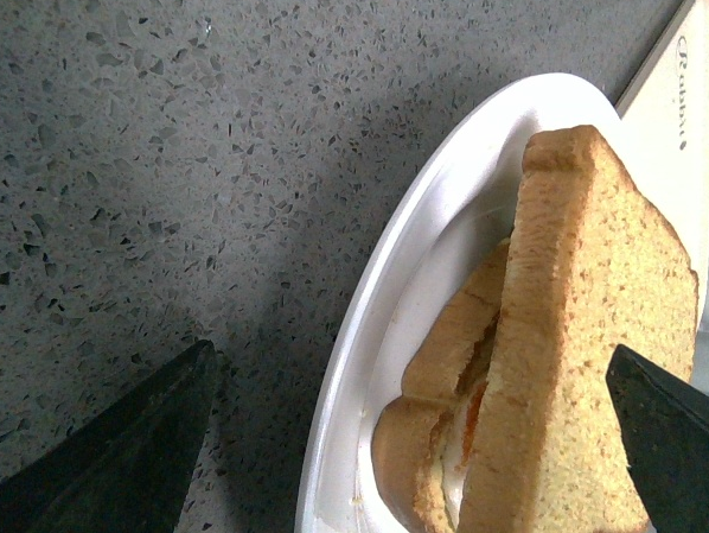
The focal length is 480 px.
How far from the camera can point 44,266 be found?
3.21 inches

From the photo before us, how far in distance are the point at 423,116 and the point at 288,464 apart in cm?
11.0

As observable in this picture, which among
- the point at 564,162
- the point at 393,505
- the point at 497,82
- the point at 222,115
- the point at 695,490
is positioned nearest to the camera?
the point at 695,490

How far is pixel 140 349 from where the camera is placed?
0.095 meters

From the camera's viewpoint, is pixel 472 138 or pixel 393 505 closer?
pixel 472 138

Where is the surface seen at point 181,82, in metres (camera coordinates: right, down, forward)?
(-0.034, -0.036, 0.093)

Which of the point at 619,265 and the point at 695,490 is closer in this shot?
the point at 695,490

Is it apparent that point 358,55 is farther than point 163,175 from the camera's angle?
Yes

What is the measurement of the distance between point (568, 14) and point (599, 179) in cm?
13.0

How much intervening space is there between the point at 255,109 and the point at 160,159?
25 millimetres

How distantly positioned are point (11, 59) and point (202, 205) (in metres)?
0.038

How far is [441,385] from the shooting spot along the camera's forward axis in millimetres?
144

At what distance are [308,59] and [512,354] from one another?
0.088m

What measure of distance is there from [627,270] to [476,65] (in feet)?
0.278

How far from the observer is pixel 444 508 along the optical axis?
14.3 centimetres

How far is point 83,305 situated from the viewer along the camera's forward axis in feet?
0.284

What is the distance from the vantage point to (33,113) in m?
0.077

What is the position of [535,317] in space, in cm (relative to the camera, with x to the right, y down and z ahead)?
(4.5, 1.3, 11.7)

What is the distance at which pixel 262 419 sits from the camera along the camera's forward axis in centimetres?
11.9

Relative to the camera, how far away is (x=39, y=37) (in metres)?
0.076

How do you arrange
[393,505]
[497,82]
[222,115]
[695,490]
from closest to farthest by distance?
[695,490] < [222,115] < [393,505] < [497,82]

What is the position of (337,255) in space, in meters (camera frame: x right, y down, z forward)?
(-0.005, -0.003, 0.129)

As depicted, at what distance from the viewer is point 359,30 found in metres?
0.124
